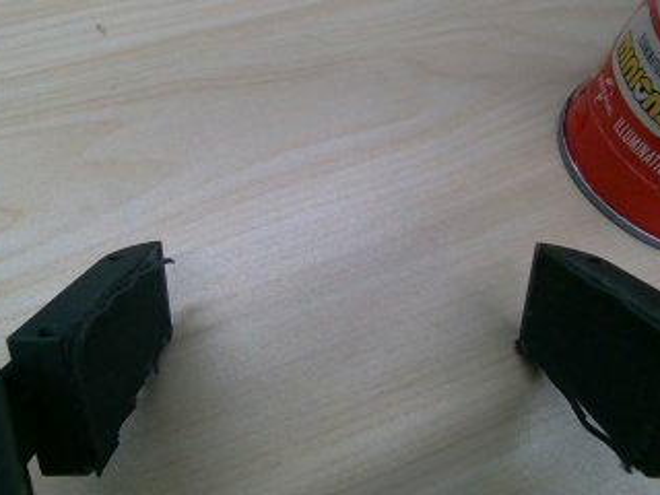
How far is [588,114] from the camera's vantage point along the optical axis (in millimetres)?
123

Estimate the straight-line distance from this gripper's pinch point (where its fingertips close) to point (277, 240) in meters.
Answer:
0.020

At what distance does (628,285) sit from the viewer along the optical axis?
71 mm

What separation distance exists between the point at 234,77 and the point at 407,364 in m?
0.103

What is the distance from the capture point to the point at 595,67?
15.1 cm

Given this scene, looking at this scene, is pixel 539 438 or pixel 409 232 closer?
pixel 539 438

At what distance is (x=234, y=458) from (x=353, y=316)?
0.132 ft

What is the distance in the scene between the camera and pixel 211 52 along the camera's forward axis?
0.484 ft

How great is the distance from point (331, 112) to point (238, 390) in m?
0.085

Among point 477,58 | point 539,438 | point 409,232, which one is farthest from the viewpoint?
point 477,58

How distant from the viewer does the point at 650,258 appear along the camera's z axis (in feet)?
0.388

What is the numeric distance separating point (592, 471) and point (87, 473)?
0.095 metres

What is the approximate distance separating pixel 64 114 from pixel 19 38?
0.043m

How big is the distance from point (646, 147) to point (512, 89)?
49 millimetres

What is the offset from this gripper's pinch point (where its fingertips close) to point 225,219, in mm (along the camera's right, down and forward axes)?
(-32, -15, 4)

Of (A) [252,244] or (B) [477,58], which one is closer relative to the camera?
(A) [252,244]

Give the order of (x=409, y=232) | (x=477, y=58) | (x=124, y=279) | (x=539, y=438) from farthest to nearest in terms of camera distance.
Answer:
(x=477, y=58), (x=409, y=232), (x=539, y=438), (x=124, y=279)

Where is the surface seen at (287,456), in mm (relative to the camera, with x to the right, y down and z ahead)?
(-9, 43, 92)

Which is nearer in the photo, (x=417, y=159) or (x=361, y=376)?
(x=361, y=376)

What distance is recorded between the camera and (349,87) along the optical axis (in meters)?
0.142

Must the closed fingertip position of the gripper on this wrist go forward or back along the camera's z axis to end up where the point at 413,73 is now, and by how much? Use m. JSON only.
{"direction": "forward", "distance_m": 0.033}

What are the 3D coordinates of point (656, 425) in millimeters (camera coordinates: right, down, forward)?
(44, 24, 62)

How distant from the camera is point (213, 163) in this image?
0.413 ft

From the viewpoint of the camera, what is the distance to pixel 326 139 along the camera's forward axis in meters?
0.132

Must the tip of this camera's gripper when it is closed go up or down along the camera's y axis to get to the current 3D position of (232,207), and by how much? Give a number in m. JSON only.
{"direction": "up", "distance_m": 0.018}

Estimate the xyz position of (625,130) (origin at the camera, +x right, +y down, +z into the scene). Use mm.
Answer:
(71, -28, 110)

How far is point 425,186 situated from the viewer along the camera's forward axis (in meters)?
0.126
